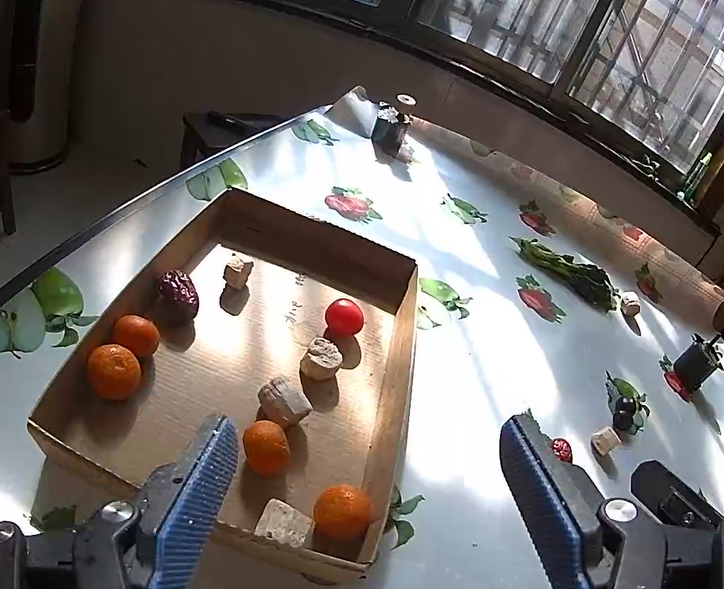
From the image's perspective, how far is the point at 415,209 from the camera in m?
0.595

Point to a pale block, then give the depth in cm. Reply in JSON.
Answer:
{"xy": [286, 521], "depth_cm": 20.8}

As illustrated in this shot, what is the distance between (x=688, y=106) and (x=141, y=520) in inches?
68.72

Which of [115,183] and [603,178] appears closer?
[603,178]

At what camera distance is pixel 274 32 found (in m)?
1.323

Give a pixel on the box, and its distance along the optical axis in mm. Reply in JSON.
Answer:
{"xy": [398, 366], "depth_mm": 338}

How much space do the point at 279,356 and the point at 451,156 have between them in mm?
590

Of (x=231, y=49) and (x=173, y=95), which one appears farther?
(x=173, y=95)

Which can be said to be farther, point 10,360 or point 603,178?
point 603,178

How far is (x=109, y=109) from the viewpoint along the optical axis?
5.358 ft

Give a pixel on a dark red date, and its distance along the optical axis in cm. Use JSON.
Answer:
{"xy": [179, 293], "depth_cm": 30.7}

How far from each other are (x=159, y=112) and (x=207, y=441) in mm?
1870

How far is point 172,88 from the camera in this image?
152.5cm

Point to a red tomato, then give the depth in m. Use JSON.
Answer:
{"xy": [343, 316], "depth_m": 0.354}

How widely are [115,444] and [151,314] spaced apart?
11.3 cm

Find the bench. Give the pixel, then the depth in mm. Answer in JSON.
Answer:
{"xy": [466, 582], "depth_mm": 238}

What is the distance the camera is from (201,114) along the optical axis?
125.6 cm

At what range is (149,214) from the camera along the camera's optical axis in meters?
0.365

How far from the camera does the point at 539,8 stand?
3.813 feet

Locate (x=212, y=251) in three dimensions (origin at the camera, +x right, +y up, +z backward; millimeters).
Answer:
(-136, 39, -388)

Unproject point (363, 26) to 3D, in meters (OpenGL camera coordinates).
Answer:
(0.001, 0.871, -1.258)

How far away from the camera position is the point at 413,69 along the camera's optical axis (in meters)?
1.281
